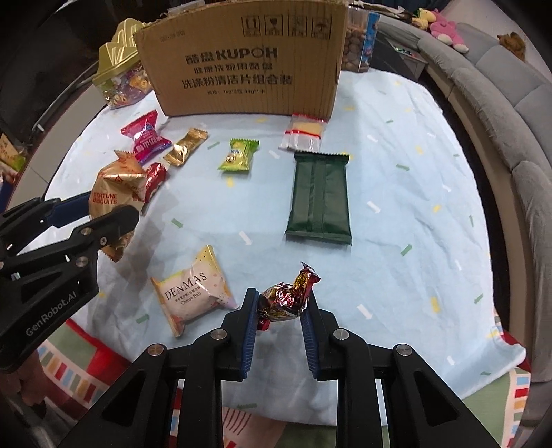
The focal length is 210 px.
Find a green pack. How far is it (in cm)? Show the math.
Pixel: (319, 215)
Edges: (292, 193), (347, 199)
Size in pixels = √((347 − 292)² + (199 − 193)²) = 55 px
True size ≈ 4.7 cm
Depth = focal length × true size ÷ size in pixels = 210 × 4.7 ÷ 55 = 17.9 cm
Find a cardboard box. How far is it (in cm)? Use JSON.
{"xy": [255, 56], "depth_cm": 15.5}
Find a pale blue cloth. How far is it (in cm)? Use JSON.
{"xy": [407, 167], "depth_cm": 19.7}
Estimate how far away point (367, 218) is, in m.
0.175
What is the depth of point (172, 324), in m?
0.139
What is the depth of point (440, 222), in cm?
17.1
